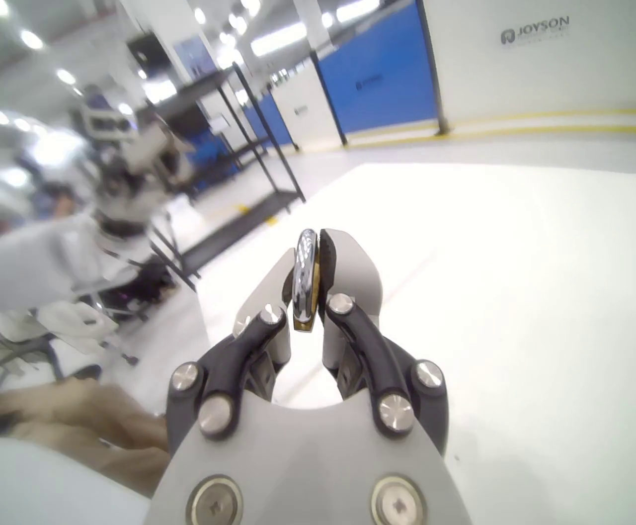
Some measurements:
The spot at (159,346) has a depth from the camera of 163.2 centimeters.
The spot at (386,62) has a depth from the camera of 228.8 centimeters.
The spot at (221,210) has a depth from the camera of 328.5 centimeters.
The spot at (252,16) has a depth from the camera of 402.1 centimeters.
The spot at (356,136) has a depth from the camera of 325.8 centimeters.
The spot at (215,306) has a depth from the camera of 47.5 centimeters.
